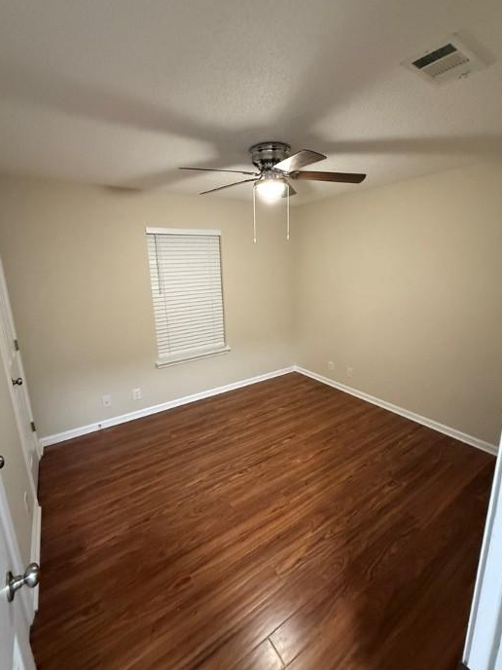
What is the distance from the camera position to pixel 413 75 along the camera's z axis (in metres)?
1.24

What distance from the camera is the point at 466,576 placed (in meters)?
1.64

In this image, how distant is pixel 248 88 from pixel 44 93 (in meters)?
0.88

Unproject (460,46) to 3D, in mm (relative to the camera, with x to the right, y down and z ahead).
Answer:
(756, -1038, 1059)

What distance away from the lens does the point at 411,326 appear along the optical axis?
10.0ft

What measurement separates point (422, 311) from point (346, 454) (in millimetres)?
1550

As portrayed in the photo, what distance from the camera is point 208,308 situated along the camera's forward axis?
3711 millimetres

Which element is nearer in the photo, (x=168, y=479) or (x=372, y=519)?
(x=372, y=519)

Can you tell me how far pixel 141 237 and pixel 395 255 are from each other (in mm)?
2595

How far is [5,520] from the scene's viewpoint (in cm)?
125

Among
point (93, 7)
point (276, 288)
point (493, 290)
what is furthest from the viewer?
point (276, 288)

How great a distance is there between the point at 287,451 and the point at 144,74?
2700 mm

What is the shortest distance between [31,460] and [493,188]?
4174 mm

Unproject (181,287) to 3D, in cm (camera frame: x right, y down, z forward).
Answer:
(-78, -54, 347)

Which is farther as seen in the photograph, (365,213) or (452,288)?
(365,213)

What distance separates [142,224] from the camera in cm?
311

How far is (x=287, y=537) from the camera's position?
192 centimetres

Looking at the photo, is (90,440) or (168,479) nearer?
(168,479)

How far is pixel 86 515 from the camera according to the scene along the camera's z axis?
218 cm

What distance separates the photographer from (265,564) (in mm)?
1758

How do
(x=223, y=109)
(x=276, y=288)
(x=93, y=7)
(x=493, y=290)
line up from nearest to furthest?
(x=93, y=7), (x=223, y=109), (x=493, y=290), (x=276, y=288)

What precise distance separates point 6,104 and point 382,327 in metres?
3.35

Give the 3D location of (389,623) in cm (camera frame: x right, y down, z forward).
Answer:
(66, 136, 145)
